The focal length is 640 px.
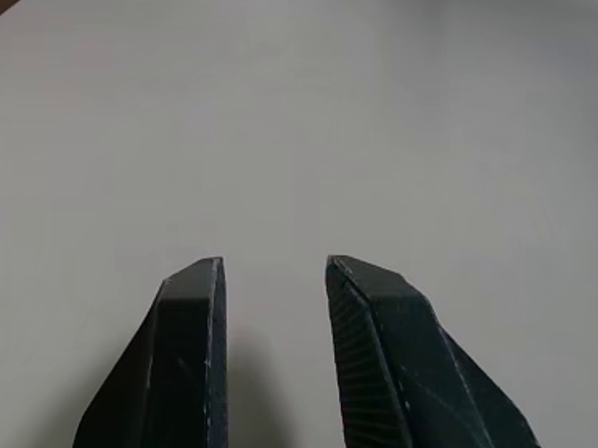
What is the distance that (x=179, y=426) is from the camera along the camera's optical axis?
0.204ft

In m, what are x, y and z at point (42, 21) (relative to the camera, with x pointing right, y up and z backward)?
(-0.077, 0.061, -0.183)

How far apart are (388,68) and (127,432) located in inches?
5.34

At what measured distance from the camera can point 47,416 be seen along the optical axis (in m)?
0.10

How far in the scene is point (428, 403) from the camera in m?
0.07

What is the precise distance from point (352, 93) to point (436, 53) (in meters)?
0.03

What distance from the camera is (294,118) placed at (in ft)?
0.52

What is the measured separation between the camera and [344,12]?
7.67 inches

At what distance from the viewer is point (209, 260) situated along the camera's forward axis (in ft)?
0.31

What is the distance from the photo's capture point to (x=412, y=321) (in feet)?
0.25

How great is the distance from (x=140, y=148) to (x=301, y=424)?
7.6 centimetres

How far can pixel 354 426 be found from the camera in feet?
0.28

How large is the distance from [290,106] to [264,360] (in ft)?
0.24

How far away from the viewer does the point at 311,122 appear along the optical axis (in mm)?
157

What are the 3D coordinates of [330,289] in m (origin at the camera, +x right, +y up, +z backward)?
(0.005, -0.010, -0.100)

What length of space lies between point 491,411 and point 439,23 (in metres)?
0.15

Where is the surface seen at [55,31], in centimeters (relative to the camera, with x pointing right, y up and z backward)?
(-7.2, 5.7, -17.9)
